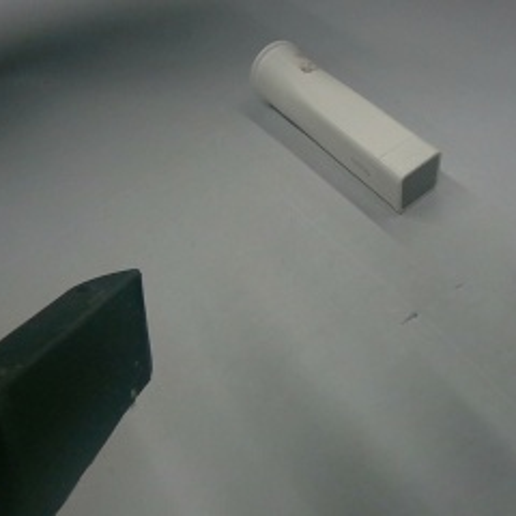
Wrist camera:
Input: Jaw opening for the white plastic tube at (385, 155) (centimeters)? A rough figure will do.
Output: 2
